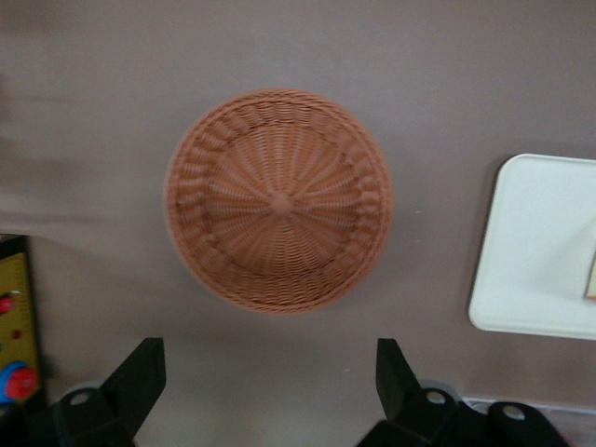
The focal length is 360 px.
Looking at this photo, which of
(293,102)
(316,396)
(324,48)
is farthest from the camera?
(316,396)

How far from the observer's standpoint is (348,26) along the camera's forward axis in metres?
0.464

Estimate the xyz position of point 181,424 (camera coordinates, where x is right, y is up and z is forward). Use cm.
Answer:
(-20.1, -32.9, 60.4)

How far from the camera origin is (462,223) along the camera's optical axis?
52.1 centimetres

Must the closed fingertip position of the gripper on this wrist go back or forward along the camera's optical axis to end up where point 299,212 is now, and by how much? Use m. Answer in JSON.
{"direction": "forward", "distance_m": 0.343}

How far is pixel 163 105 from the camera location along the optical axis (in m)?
0.490

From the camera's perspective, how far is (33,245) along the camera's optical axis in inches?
21.14

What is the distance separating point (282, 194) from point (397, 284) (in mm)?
219

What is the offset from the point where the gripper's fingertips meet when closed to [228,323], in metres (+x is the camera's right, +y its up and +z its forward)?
(-0.100, -0.096, 0.398)

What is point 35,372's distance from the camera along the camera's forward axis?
561mm

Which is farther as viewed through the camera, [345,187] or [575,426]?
[575,426]

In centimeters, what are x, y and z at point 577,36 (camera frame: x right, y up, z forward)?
(35.6, 24.6, 46.3)

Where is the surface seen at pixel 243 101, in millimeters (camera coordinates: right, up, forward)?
(-69, 153, 434)

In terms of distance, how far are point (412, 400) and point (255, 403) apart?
555 mm

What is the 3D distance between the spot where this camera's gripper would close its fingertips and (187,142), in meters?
0.349

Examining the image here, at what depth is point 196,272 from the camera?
0.484 meters

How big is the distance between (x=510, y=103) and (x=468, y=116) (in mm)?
57

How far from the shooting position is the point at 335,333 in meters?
0.563

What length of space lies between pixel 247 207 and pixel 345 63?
0.232 m

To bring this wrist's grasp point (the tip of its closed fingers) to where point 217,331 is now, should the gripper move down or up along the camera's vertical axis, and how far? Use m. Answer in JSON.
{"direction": "down", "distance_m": 0.108}

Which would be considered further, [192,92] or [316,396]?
[316,396]

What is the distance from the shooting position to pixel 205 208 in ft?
1.658

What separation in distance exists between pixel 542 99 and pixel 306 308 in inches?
16.67

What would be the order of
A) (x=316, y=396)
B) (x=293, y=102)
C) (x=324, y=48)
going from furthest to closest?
(x=316, y=396)
(x=324, y=48)
(x=293, y=102)

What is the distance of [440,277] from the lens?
0.540 m

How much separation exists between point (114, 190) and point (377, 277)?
1.330 feet

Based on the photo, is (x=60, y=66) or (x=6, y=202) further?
(x=6, y=202)
